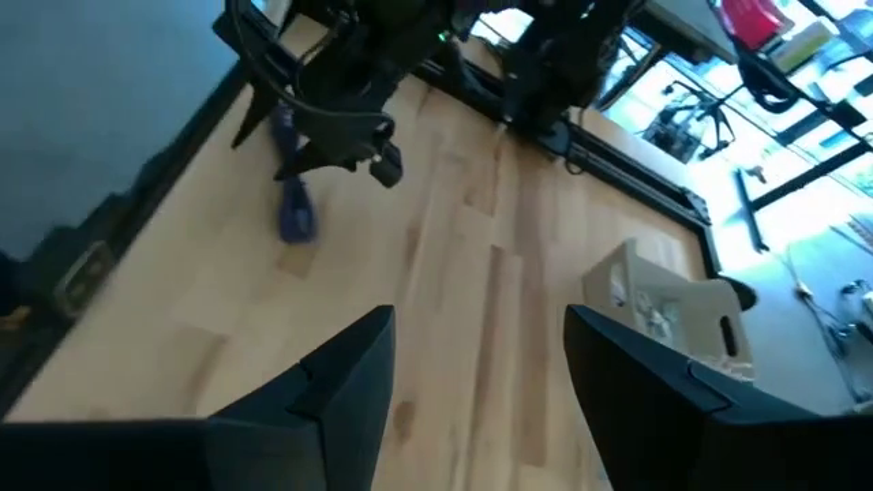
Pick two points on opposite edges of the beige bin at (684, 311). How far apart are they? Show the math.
Physical size ≈ 21.4 cm
Opposite edges: (595, 267), (745, 336)
Size in pixels = √((745 − 595)² + (336 − 267)²) = 165 px
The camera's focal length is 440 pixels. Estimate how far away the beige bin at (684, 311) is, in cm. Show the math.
Distance from the camera = focal length × physical size / size in pixels = 440 × 21.4 / 165 = 57.1 cm
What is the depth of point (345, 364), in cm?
7.3
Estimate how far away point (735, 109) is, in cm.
358.1
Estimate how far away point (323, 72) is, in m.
0.319
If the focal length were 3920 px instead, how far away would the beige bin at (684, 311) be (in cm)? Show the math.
Distance from the camera = focal length × physical size / size in pixels = 3920 × 21.4 / 165 = 508.4 cm
